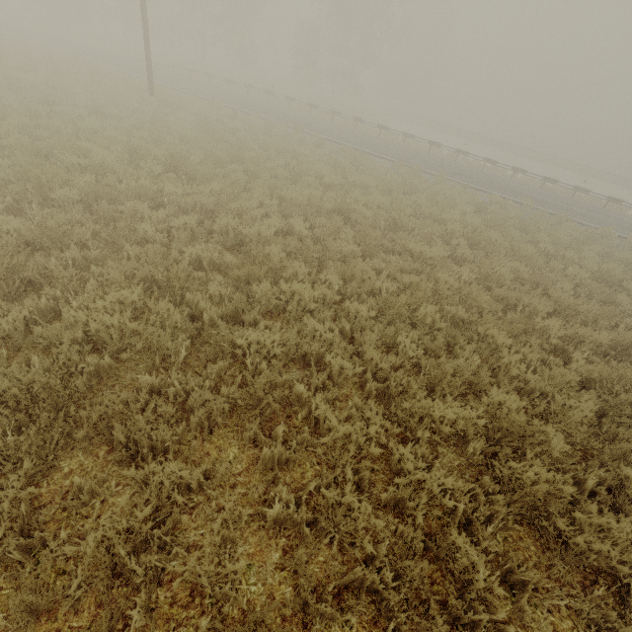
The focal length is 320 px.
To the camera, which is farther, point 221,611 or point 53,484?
point 53,484

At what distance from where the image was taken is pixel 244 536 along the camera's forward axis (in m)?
2.89

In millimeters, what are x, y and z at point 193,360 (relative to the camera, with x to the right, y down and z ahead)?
(-1681, 614, 4320)

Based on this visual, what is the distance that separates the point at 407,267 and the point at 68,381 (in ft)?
21.4

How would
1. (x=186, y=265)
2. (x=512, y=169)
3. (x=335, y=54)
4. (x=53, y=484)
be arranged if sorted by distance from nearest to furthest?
(x=53, y=484) → (x=186, y=265) → (x=512, y=169) → (x=335, y=54)

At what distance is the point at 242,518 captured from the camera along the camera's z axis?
9.50 feet

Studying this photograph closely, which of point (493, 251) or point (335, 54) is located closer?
point (493, 251)

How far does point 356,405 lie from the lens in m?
4.24

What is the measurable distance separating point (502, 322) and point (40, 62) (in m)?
25.1

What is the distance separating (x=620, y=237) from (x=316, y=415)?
63.9 ft

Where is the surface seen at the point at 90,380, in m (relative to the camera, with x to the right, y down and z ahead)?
(-2.59, 0.74, 3.62)

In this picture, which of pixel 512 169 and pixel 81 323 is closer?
pixel 81 323

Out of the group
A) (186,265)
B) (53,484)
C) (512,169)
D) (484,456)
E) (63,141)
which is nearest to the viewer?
(53,484)

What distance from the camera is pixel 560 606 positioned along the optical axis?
3.01m

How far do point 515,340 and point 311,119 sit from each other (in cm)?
2225

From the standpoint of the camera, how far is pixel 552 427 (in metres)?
4.19

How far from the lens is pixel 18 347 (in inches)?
152

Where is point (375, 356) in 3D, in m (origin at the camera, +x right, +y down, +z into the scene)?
(0.85, 0.59, 4.52)

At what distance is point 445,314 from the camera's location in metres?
6.23

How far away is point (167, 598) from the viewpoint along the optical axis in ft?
8.11
